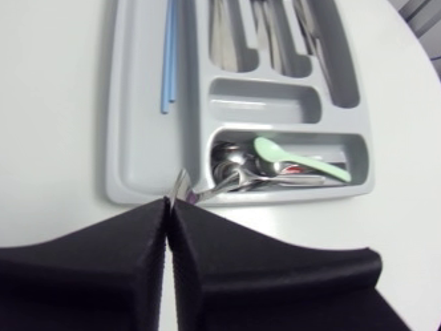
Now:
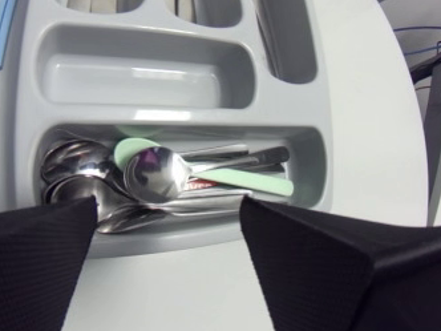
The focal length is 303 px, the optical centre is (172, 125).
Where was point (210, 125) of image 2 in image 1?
[297, 132]
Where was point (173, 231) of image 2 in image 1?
[279, 191]
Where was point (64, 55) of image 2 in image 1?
[215, 94]
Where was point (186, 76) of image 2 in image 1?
[283, 106]
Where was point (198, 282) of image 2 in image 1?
[291, 232]
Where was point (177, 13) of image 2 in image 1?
[274, 68]
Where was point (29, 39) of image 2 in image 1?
[203, 87]
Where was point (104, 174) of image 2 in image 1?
[242, 161]
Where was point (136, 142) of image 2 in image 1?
[263, 141]
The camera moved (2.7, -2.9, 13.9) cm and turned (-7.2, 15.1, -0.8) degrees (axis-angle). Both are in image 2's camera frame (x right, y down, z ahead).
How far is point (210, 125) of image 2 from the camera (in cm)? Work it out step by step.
Match in image 1: (297, 132)
Lens distortion: too large to triangulate
Estimated depth ~ 16.8 cm
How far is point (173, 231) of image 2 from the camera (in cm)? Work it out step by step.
Match in image 1: (279, 191)
Lens distortion: too large to triangulate
Estimated depth ~ 15.4 cm
